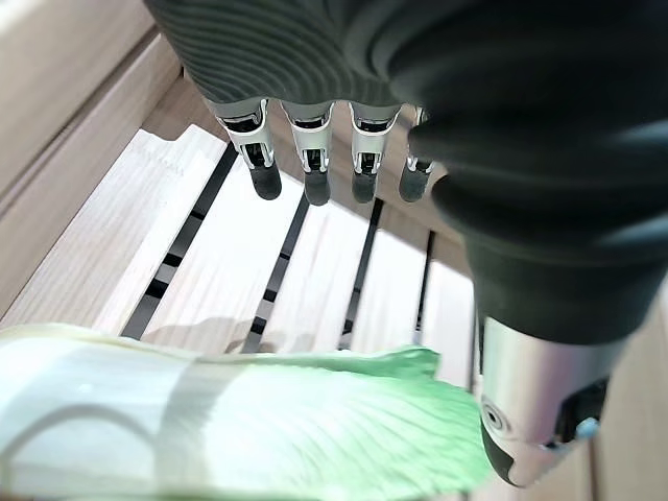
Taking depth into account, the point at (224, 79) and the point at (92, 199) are 188 millimeters apart.
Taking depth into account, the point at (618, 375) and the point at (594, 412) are 290 millimeters apart.
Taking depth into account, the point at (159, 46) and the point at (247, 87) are 186 millimeters apart.
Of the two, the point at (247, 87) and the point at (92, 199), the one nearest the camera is the point at (247, 87).
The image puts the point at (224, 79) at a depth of 80 millimeters.
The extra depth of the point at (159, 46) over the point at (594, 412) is 143 millimeters.
